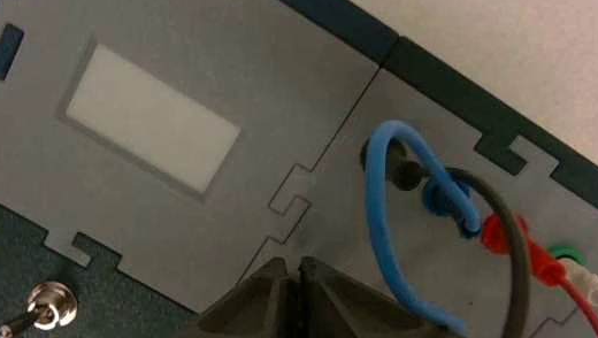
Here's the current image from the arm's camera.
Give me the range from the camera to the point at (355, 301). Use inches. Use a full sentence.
The range from the camera to the point at (355, 301) is 4.1 inches.
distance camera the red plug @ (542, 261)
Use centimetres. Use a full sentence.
The depth of the red plug @ (542, 261) is 12.9 centimetres.
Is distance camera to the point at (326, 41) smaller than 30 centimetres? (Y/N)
Y.
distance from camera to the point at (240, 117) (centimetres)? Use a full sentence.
The camera is separated from the point at (240, 117) by 14.7 centimetres.
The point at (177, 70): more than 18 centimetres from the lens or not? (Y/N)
N.
